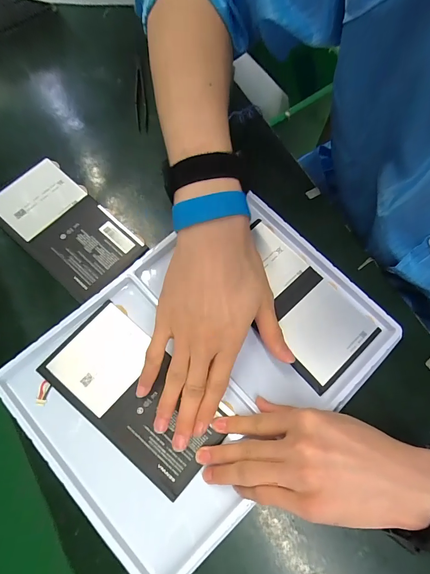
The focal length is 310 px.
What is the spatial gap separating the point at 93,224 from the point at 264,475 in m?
0.299

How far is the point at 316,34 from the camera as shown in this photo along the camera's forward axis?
0.253 metres

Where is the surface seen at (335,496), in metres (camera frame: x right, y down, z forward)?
(0.082, 0.142, 0.195)

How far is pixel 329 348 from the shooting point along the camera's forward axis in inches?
16.63

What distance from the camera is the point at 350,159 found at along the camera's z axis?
0.316m

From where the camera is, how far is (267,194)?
1.331 ft

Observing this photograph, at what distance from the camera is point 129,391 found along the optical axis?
0.940ft

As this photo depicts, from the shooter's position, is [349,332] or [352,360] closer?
[352,360]

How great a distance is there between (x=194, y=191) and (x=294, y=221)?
0.700ft

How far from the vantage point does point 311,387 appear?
0.288m

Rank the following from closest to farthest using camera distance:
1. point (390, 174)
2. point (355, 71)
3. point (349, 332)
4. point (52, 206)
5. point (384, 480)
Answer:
point (384, 480) < point (355, 71) < point (390, 174) < point (52, 206) < point (349, 332)

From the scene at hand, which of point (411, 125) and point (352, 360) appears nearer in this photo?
point (411, 125)

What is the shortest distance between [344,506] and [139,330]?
22.4cm

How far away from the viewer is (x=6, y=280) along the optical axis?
0.336m

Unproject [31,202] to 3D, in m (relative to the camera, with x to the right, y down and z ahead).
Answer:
(-0.200, -0.090, 0.364)

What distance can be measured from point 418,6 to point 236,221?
0.171m

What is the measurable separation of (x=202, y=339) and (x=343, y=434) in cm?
12.8

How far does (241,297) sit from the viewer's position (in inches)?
9.94

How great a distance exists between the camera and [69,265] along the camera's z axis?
1.103 ft

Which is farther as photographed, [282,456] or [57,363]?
[57,363]

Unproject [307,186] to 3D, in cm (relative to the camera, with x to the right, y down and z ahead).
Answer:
(11.9, -12.6, 40.4)

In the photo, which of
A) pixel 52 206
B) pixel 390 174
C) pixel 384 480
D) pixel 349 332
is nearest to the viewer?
pixel 384 480

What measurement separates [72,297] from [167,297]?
12.2cm
